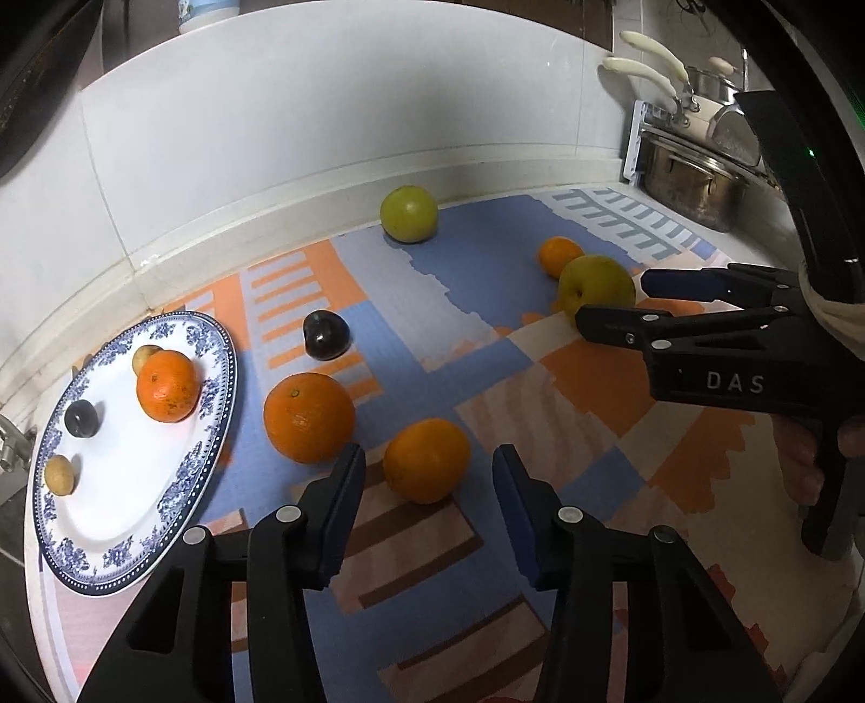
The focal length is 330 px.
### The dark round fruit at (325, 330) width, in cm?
2.6 cm

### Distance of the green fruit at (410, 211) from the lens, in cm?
24.3 cm

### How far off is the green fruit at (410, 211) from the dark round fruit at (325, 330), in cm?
13.3 cm

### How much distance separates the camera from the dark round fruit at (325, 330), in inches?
6.7 in

